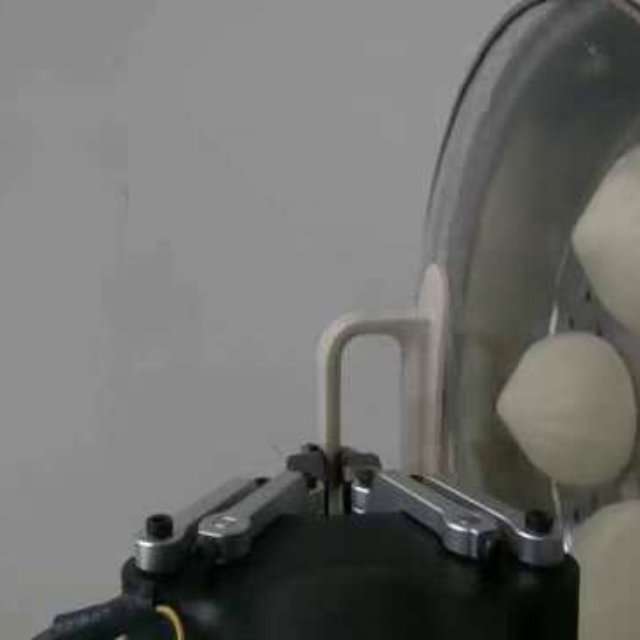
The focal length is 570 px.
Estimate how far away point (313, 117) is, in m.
0.50
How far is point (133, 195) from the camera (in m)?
0.50
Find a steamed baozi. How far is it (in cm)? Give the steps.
Location: (567, 397)
Endpoints: (532, 345), (618, 474)
Size in pixels = √((618 − 532)² + (474 − 345)²) = 155 px
Actual size ≈ 7.3 cm
Depth = focal length × actual size ÷ size in pixels = 570 × 7.3 ÷ 155 = 26.8 cm
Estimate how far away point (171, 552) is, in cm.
15.1
